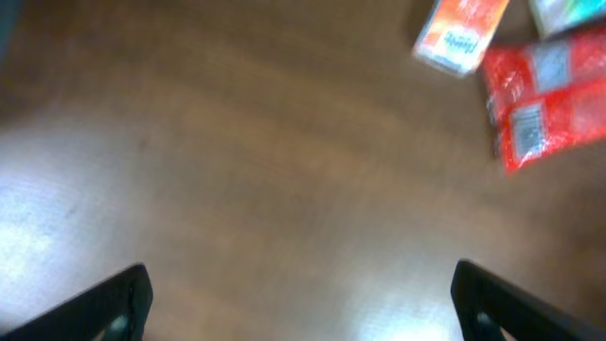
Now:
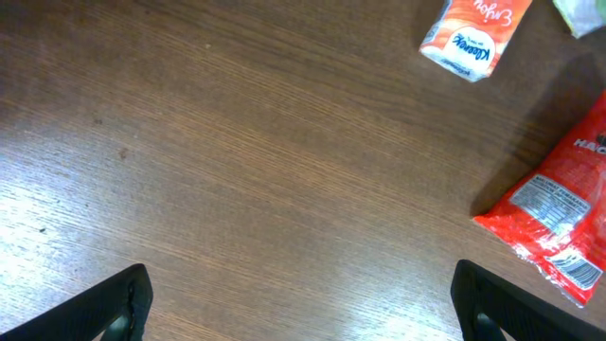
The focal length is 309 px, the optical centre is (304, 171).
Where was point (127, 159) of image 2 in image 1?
[147, 147]
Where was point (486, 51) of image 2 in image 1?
[473, 45]
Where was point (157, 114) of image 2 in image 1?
[175, 106]
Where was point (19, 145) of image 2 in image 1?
[50, 135]
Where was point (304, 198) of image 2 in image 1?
[309, 181]
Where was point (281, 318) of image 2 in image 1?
[289, 292]
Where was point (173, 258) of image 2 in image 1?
[190, 237]
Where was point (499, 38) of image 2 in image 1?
[482, 35]
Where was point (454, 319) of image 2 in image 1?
[446, 292]
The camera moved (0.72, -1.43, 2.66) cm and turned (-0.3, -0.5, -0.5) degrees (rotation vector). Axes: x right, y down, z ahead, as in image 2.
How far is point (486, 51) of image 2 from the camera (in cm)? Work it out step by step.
Match in image 1: (473, 45)
Lens distortion: small
Corrected for the turn = (473, 45) rotated by (0.3, 0.5, 0.5) degrees = (478, 44)
Disparity in x = 478 - 486 = -8 px, too small to triangulate
Depth: about 23.1 cm
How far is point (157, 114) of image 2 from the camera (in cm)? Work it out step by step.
Match in image 1: (175, 106)
Lens distortion: small
Corrected for the turn = (175, 106) rotated by (0.3, 0.5, 0.5) degrees = (179, 103)
Disparity in x = 179 - 157 = 22 px
Pixels from centre = 179 - 304 = -125 px
Depth = (focal length * move right - pixels from centre * move ahead) / disparity = (309 * 0.72 - (-125) * 2.66) / 22 = (222.48 - (-332.5)) / 22 = 554.98 / 22 = 25.2 cm
